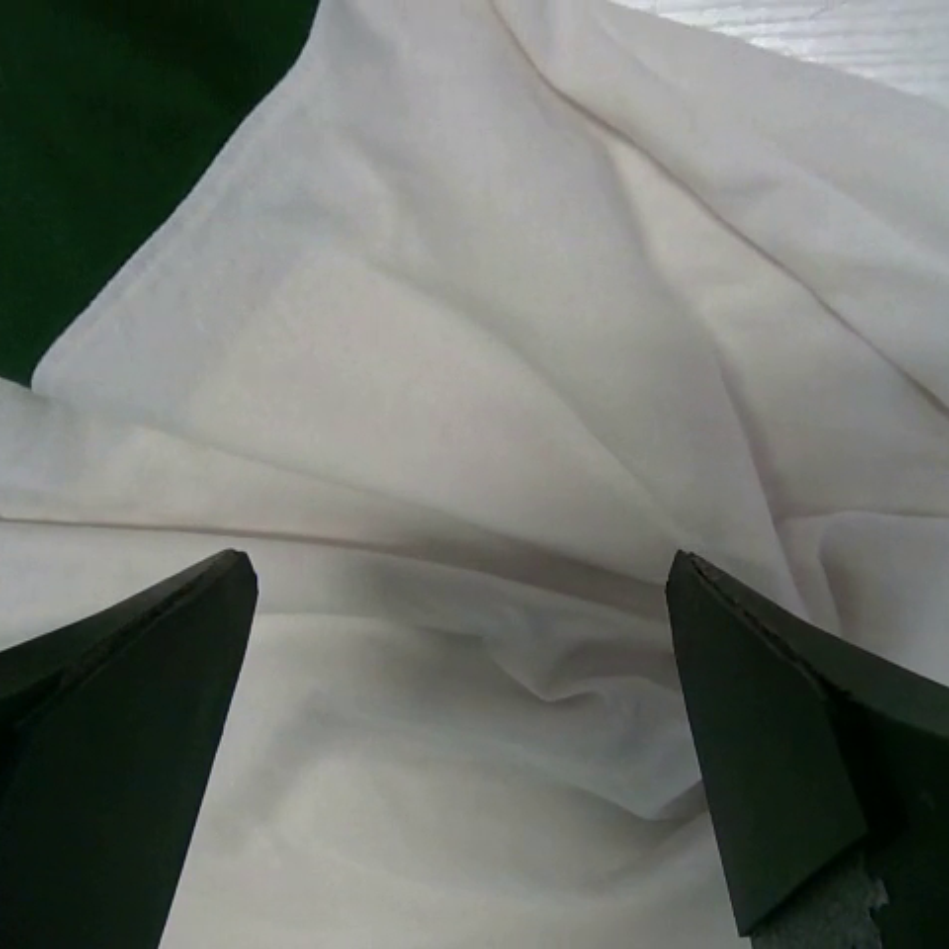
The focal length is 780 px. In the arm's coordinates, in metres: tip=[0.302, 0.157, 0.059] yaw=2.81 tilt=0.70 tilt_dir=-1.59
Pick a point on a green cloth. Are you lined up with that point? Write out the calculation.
Green cloth: pixel (38, 133)
Going straight down, the gripper lands at: (511, 516)
Gap right in the image: about -0.113 m
Gap up in the image: about 0.090 m
Image right, in the arm's axes = (cos(yaw), sin(yaw)) = (cos(2.81), sin(2.81)) = (-0.946, 0.326)
Image up, in the arm's axes = (-sin(yaw), cos(yaw)) = (-0.326, -0.946)
Move = gap right * image right + gap up * image up = -0.113 * (-0.946, 0.326) + 0.090 * (-0.326, -0.946) = (0.078, -0.122) m
Target = tip + move = (0.302, 0.157) + (0.078, -0.122) = (0.380, 0.035) m
Distance to move = sqrt(0.078^2 + (-0.122)^2) = 0.145 m
Lined up (within 0.02 m)? 0.145 >= 0.02, so no
